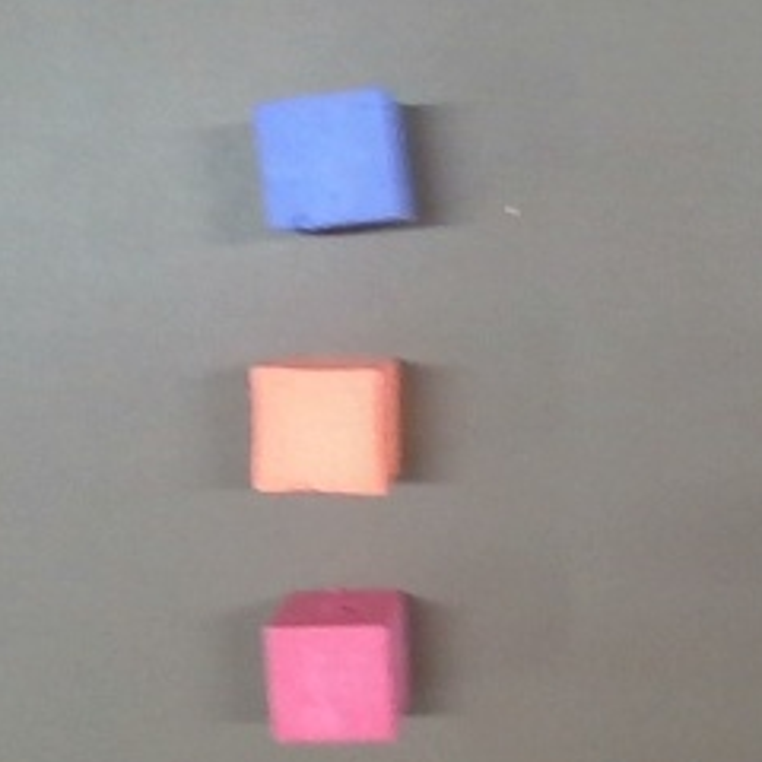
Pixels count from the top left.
For the purple-blue cube at pixel [338, 160], the width is 2.8 inches.
The distance separating the pinkish-red cube at pixel [338, 668] and the orange block at pixel [322, 430] is roughly 4.7 inches.
The orange block at pixel [322, 430] appears at a camera distance of 22.7 inches.
